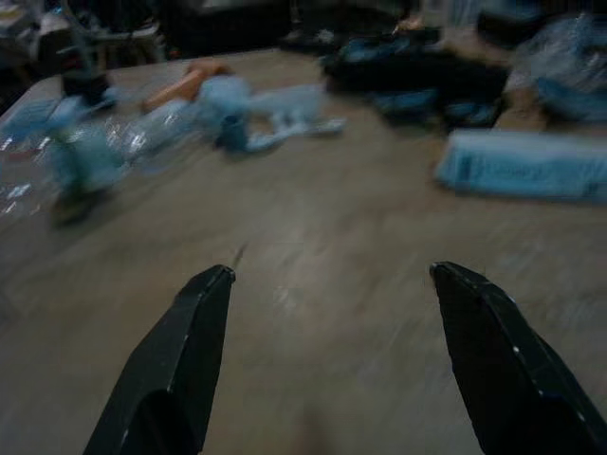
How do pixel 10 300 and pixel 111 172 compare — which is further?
pixel 111 172

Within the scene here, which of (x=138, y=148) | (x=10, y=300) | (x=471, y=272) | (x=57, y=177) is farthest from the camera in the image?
(x=138, y=148)

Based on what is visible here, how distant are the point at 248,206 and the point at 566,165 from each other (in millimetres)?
250

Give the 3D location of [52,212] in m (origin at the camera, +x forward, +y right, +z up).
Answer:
(0.337, -0.223, 0.013)

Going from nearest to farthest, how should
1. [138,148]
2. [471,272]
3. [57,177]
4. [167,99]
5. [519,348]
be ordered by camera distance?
[519,348], [471,272], [57,177], [138,148], [167,99]

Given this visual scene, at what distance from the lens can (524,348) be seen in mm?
72

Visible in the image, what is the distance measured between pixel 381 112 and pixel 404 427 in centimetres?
34.2

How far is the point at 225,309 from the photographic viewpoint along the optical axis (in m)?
0.10

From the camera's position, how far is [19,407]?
0.677 ft

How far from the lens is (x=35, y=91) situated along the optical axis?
0.58 meters

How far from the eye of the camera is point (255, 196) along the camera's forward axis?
1.093 feet

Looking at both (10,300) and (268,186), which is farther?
(268,186)

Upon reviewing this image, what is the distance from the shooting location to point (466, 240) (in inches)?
10.78

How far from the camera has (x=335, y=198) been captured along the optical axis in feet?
1.05

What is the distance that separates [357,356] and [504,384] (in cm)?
14.2

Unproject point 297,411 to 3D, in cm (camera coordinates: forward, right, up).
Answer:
(18.9, -0.5, -9.0)

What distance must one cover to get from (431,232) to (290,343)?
0.439 ft

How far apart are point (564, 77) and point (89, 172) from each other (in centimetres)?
46.9

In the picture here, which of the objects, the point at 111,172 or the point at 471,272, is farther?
the point at 111,172

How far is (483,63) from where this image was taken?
417 mm

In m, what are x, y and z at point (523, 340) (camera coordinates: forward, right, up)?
(0.073, 0.041, -0.021)

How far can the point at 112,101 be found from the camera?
50.5 cm
